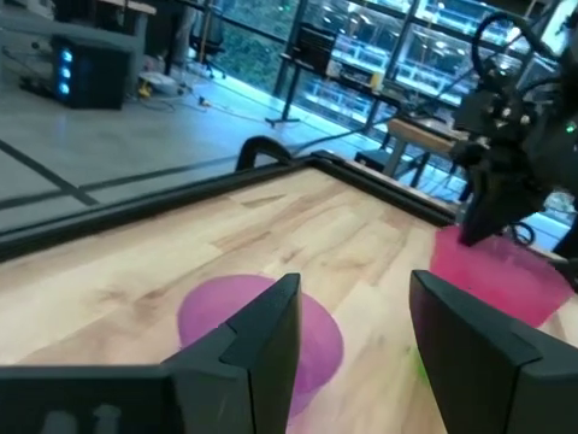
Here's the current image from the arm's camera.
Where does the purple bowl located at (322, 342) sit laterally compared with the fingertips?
7 millimetres left
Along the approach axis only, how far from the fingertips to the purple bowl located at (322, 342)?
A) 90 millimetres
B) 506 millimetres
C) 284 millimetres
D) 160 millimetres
D)
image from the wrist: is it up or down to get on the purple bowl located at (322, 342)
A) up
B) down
B)
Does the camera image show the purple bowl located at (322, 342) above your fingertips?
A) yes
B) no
B)
